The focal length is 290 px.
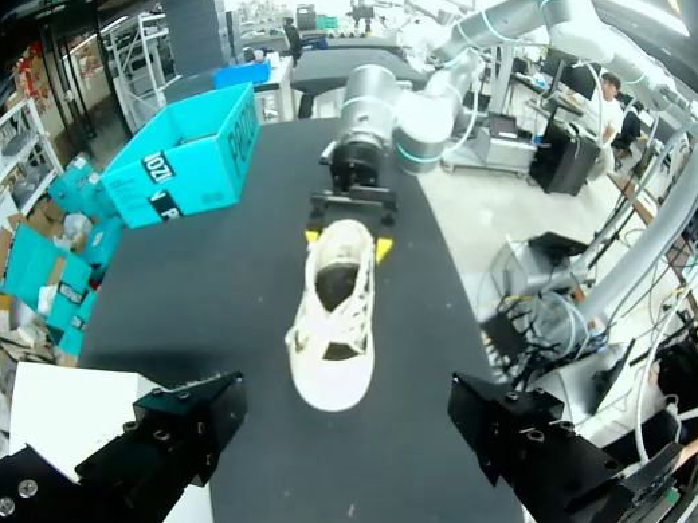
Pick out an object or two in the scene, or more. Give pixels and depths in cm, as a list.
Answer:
- shoe (336, 319): 28.9 cm

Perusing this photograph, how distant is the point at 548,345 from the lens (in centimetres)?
89.0

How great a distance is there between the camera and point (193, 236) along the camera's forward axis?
47.6 cm

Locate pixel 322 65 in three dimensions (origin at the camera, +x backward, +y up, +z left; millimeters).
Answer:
(-1423, 1202, 153)

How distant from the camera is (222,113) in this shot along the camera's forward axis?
70.8 cm

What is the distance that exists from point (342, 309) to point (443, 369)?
0.162 metres

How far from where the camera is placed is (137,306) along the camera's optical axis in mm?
377

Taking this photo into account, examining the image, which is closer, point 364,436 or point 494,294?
point 364,436

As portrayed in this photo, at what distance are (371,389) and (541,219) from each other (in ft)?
6.554

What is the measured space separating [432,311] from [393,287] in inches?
2.66

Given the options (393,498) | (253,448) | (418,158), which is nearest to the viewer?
(393,498)

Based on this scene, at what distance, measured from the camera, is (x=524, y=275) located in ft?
3.167

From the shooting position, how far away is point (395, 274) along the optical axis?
16.93 inches

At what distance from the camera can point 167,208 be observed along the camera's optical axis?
48.8cm

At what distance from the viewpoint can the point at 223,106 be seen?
69.3 cm

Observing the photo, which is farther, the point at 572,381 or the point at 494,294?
the point at 494,294

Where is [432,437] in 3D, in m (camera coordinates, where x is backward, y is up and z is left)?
(-0.279, -0.207, -0.101)

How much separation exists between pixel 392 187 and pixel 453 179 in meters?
1.539
